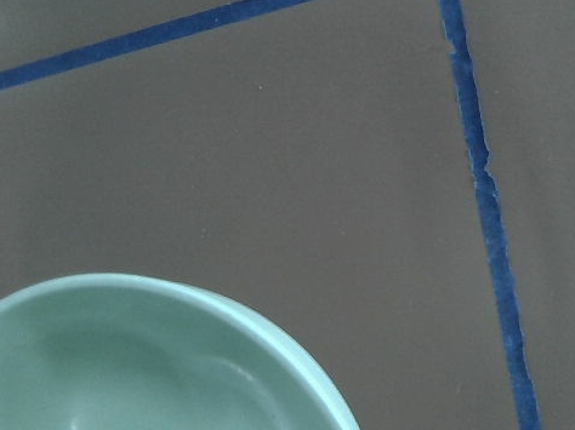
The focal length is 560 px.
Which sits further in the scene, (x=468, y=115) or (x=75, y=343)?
(x=468, y=115)

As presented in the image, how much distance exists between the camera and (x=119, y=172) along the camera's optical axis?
0.317m

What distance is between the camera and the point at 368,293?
27.9 cm

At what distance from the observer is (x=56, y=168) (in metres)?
0.328

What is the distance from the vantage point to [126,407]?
0.202 metres

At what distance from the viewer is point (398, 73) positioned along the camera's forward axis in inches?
10.54

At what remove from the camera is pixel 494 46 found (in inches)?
9.99

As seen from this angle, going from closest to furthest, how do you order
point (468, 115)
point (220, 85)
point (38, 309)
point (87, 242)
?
1. point (38, 309)
2. point (468, 115)
3. point (220, 85)
4. point (87, 242)

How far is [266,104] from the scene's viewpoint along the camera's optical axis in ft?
0.948

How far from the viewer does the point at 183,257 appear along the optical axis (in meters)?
0.308

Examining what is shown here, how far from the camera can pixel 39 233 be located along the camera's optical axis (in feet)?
1.097

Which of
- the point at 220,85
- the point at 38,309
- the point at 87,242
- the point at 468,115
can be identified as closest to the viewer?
the point at 38,309

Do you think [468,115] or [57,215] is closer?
[468,115]

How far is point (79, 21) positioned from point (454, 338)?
0.859ft

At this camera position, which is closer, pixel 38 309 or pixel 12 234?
pixel 38 309

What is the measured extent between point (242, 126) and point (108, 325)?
0.133 metres

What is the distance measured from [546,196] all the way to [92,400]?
20.8 cm

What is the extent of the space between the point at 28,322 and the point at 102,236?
0.427 ft

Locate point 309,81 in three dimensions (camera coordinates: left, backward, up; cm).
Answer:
(-1.1, -28.1, 6.7)

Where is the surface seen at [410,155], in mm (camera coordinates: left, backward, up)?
(-60, -269, 29)

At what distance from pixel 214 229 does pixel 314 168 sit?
0.210 feet

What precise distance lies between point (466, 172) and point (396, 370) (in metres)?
0.104

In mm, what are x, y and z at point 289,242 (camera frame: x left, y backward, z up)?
(-1, -290, -14)
